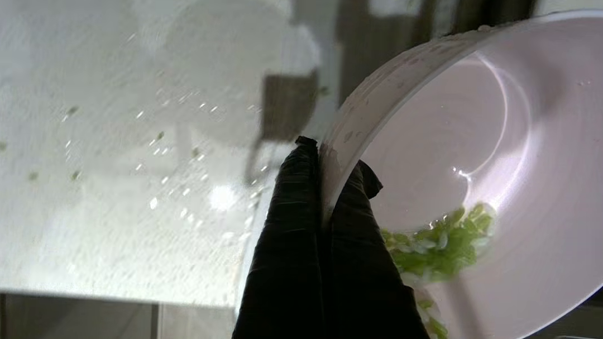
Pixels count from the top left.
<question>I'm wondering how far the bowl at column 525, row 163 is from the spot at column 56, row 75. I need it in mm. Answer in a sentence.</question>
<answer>That's roughly 369 millimeters.</answer>
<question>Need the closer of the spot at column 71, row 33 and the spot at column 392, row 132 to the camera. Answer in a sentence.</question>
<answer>The closer one is the spot at column 392, row 132.</answer>
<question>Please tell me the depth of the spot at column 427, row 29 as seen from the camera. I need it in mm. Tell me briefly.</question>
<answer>Somewhere near 360 millimeters.</answer>
